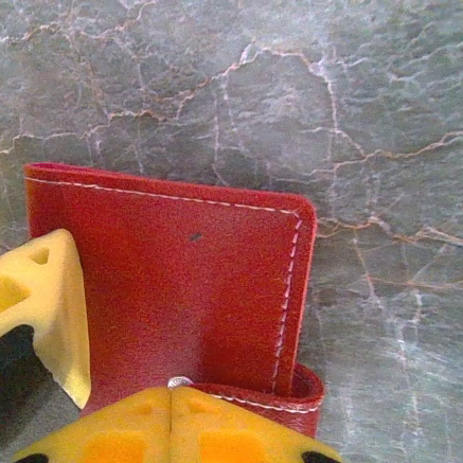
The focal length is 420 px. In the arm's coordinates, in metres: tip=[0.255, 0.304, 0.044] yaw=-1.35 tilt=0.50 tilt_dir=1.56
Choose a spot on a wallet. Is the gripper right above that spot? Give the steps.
Wallet: pixel (188, 275)
Spot straight below the gripper: (203, 367)
Offset right in the image ~ -0.005 m
Offset up in the image ~ 0.025 m
Image right, in the arm's axes = (cos(yaw), sin(yaw)) = (cos(-1.35), sin(-1.35)) = (0.219, -0.976)
Image up, in the arm's axes = (-sin(yaw), cos(yaw)) = (0.976, 0.219)
Move = offset right * image right + offset up * image up = -0.005 * (0.219, -0.976) + 0.025 * (0.976, 0.219) = (0.023, 0.010) m
New position = tip + move = (0.255, 0.304) + (0.023, 0.010) = (0.278, 0.314) m
Length of the move = sqrt(0.023**2 + 0.010**2) = 0.025 m
Lined up (within 0.02 m)? 0.025 >= 0.02, so no
